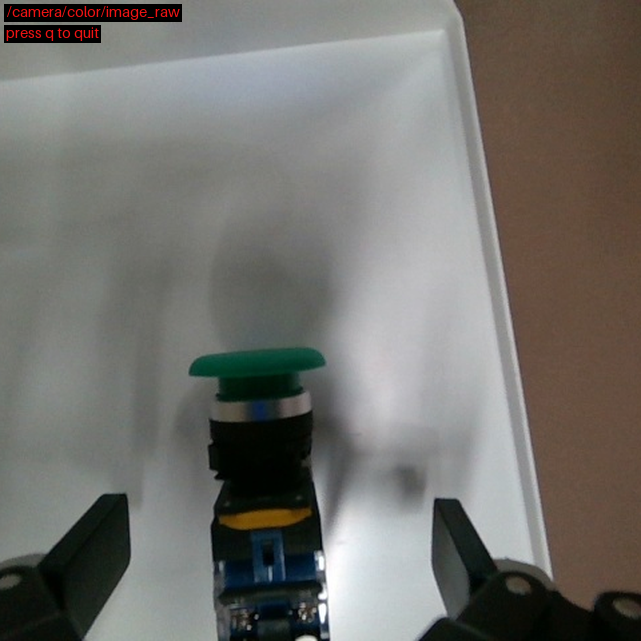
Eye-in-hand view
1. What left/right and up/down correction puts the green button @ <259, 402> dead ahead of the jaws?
left: 0.5 centimeters, then up: 4.1 centimeters
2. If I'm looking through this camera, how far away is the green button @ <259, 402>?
about 13.8 centimeters
